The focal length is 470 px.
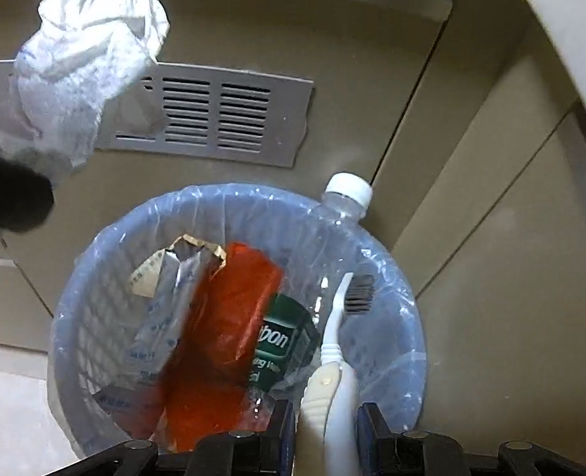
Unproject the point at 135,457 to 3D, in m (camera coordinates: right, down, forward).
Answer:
(-0.032, 0.042, 0.082)

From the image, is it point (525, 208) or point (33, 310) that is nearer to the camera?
point (525, 208)

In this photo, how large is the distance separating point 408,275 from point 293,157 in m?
0.12

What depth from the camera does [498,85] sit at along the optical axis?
0.25 meters

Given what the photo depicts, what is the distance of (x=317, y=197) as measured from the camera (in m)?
0.35

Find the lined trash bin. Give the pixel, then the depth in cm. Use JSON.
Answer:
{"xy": [86, 318], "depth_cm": 28.5}

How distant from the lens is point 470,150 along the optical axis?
277mm

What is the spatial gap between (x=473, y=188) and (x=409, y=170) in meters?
0.06

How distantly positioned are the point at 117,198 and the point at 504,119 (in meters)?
0.29

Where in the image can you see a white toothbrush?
(335,361)

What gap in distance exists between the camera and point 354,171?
328 mm

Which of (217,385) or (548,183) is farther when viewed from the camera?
(217,385)

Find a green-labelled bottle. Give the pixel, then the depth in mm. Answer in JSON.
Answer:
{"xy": [279, 349], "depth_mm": 244}

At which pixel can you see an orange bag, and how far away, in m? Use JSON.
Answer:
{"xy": [225, 349], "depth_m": 0.260}

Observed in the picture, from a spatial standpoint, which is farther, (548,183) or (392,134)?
(392,134)

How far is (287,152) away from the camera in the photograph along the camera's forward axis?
31.7 centimetres

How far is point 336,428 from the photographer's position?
0.403ft

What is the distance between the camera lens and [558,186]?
0.18 m

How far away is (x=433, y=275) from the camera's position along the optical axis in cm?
30.6

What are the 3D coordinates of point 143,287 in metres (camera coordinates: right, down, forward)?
(-0.103, 0.033, 0.313)

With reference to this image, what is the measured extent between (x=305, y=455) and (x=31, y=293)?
0.51 metres
